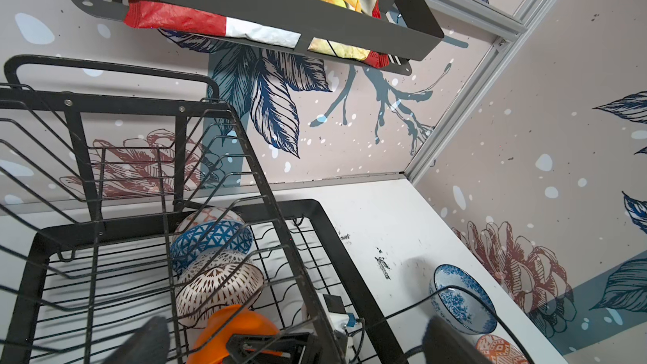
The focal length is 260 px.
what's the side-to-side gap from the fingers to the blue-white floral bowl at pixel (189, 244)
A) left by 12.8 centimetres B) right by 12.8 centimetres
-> A) left by 12.8 centimetres
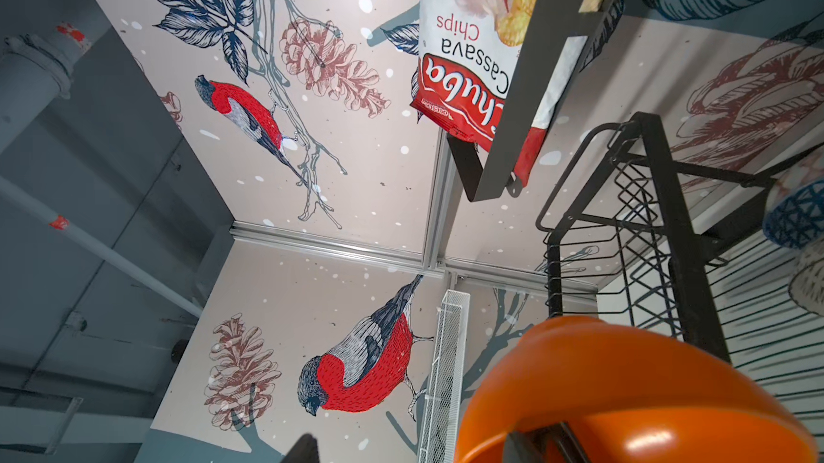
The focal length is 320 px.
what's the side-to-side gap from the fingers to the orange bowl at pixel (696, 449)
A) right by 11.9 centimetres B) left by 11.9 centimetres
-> A) right by 11.9 centimetres
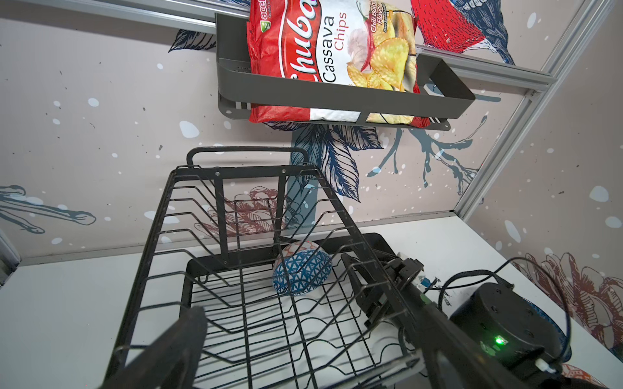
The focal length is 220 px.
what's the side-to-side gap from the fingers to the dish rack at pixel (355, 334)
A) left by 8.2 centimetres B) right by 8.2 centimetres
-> B) right by 8.2 centimetres
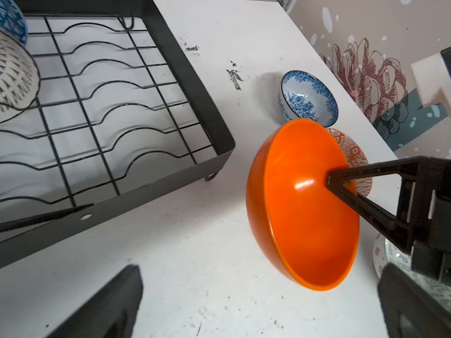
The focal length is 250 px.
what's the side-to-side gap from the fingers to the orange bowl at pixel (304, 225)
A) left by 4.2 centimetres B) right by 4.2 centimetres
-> B) right by 4.2 centimetres
